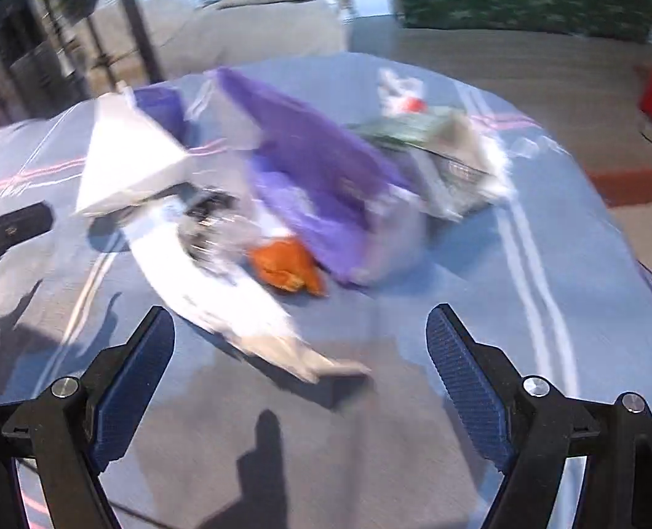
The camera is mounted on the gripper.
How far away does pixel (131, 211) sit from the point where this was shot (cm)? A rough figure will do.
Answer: 29 cm
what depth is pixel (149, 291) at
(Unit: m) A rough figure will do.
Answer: 0.24 m
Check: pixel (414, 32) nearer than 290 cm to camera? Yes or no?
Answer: yes
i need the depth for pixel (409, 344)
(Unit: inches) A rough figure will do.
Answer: 7 in
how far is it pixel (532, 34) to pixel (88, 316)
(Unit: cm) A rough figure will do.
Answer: 225 cm
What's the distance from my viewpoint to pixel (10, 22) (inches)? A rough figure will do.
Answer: 34 in
